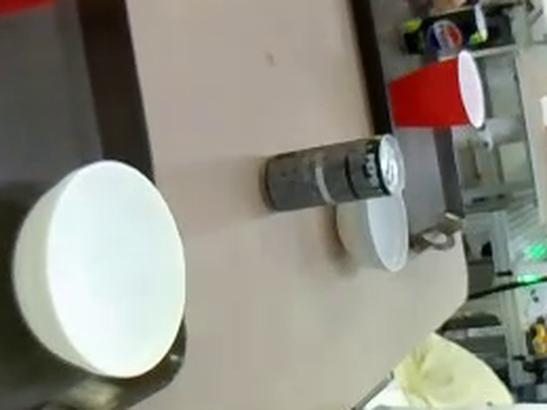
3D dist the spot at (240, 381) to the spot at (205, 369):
49 mm
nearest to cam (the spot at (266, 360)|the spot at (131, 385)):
the spot at (131, 385)
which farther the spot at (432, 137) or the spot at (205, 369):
the spot at (432, 137)
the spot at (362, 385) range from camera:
778 mm
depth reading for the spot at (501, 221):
2861 mm
